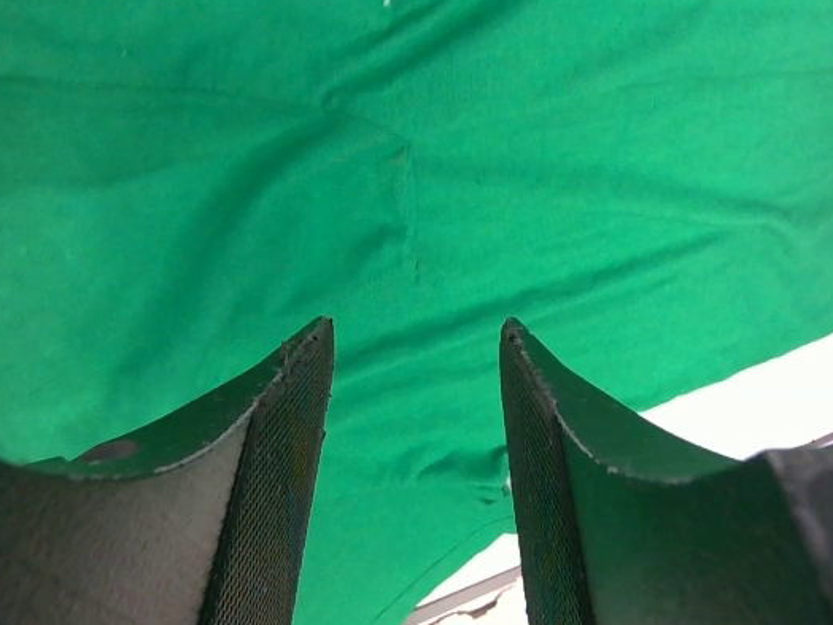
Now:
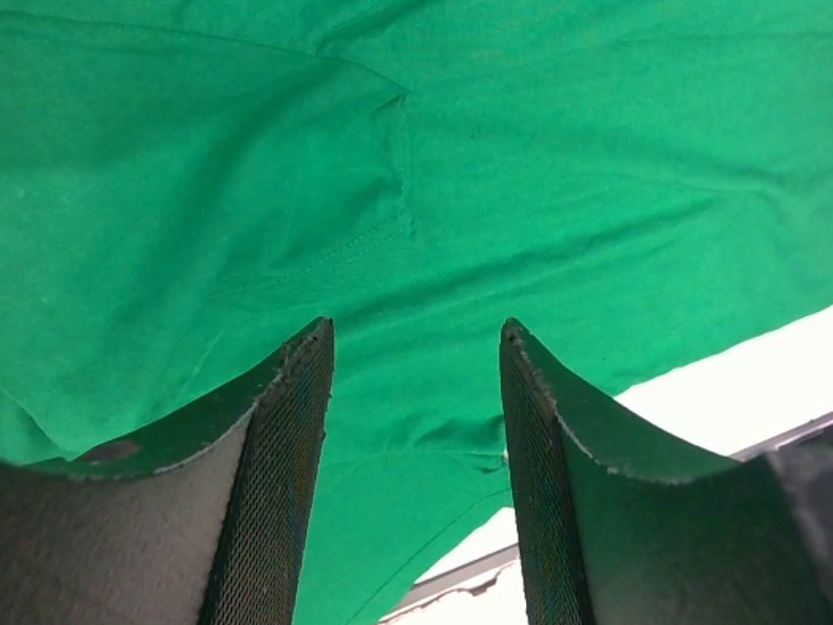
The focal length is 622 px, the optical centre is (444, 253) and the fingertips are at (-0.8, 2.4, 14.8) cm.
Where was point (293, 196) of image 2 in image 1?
[298, 247]
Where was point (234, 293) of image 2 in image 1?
[239, 342]
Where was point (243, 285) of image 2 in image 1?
[247, 335]
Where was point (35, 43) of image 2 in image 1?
[38, 106]
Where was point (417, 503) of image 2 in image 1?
[419, 531]
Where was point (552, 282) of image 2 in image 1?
[556, 317]
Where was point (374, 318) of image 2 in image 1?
[377, 358]
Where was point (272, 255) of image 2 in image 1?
[276, 305]
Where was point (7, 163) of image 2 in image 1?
[9, 221]
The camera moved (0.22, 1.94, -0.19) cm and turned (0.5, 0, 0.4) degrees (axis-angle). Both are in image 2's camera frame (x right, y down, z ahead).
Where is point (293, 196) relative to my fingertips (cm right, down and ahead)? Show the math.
Match in image 1: (298, 247)
Lens distortion: small
Without the rotation = (298, 247) rotated by (-0.5, 0, -0.4) degrees = (298, 253)
Shift in y = 253 - 196 = 57 px
Pixels from centre = 253 - 253 = 0 px
Depth = (focal length * move down - pixels from centre * move ahead) / shift = (622 * 1.94 - 0 * (-0.19)) / 57 = (1206.68 - 0) / 57 = 1206.68 / 57 = 21.2 cm
Right of the camera = (x - centre x) * depth / focal length = (293 - 444) * 21.2 / 622 = -5.1 cm
Down from the camera = (y - centre y) * depth / focal length = (196 - 253) * 21.2 / 622 = -1.9 cm
Offset = (right, down, depth) - fingertips = (-5.1, -1.9, 21.2) - (-0.8, 2.4, 14.8) = (-4.3, -4.3, 6.4) cm
Between the fingers? no
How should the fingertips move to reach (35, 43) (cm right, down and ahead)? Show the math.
Match in image 1: (38, 106)
Lens distortion: small
Without the rotation = (38, 106) rotated by (-0.5, 0, -0.4) degrees = (38, 115)
Shift in y = 115 - 43 = 72 px
Pixels from centre = 115 - 253 = -138 px
Depth = (focal length * move down - pixels from centre * move ahead) / shift = (622 * 1.94 - (-138) * (-0.19)) / 72 = (1206.68 - 26.22) / 72 = 1180.46 / 72 = 16.4 cm
Right of the camera = (x - centre x) * depth / focal length = (35 - 444) * 16.4 / 622 = -10.8 cm
Down from the camera = (y - centre y) * depth / focal length = (43 - 253) * 16.4 / 622 = -5.5 cm
Offset = (right, down, depth) - fingertips = (-10.8, -5.5, 16.4) - (-0.8, 2.4, 14.8) = (-10.0, -7.9, 1.6) cm
Between the fingers? no
